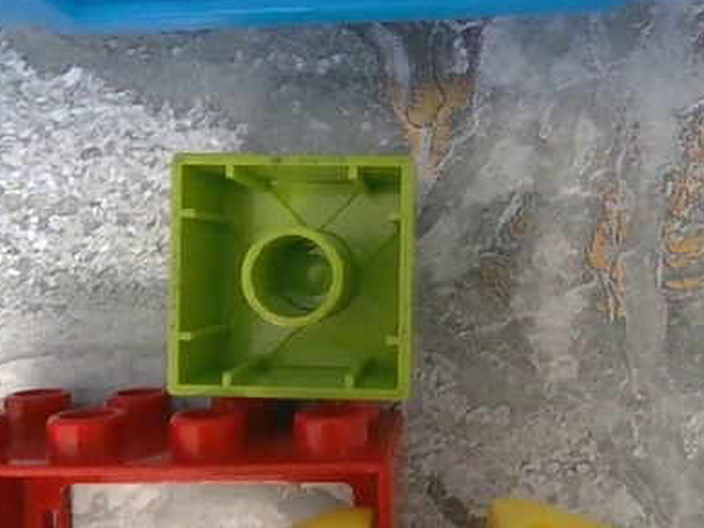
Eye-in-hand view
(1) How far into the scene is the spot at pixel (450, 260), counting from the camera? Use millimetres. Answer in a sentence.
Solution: The spot at pixel (450, 260) lies at roughly 113 mm from the camera.
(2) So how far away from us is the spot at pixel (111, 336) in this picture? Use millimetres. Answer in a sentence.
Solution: Along the camera's viewing axis, the spot at pixel (111, 336) is 120 mm out.
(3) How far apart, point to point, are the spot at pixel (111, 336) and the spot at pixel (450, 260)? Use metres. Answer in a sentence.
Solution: Taking depth into account, the spot at pixel (111, 336) and the spot at pixel (450, 260) are 0.057 m apart.
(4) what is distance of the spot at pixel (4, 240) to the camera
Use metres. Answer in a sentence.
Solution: In camera coordinates, the spot at pixel (4, 240) has a depth of 0.123 m.
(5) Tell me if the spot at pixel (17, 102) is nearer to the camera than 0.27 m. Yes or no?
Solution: Yes
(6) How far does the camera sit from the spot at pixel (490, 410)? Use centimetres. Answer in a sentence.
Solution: The camera is separated from the spot at pixel (490, 410) by 11.2 cm.
